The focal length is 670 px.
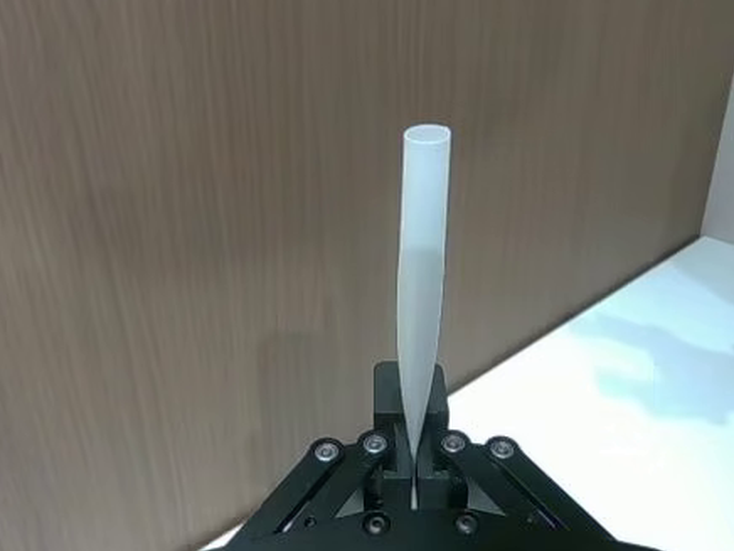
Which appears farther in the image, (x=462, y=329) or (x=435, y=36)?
(x=462, y=329)

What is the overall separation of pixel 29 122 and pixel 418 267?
18.5cm

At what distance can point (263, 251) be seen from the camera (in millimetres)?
352

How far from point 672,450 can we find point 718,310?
0.234 meters

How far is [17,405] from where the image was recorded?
0.960 ft

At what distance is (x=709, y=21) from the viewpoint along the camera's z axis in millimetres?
605

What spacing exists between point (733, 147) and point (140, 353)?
67.5cm

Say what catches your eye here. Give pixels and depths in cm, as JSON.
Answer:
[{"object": "straw", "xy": [423, 251], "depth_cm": 14.0}]

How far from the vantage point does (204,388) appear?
0.359 meters

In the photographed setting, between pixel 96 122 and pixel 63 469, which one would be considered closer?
pixel 96 122

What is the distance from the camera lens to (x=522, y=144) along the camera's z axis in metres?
0.473

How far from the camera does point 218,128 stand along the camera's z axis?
306mm

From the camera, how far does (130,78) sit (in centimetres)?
26.9

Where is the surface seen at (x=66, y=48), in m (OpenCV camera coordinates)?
(-0.114, -0.086, 0.247)

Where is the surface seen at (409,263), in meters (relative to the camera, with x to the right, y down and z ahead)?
(0.009, -0.003, 0.142)

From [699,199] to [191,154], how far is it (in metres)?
0.645

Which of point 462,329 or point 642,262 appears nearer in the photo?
point 462,329

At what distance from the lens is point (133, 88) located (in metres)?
0.271
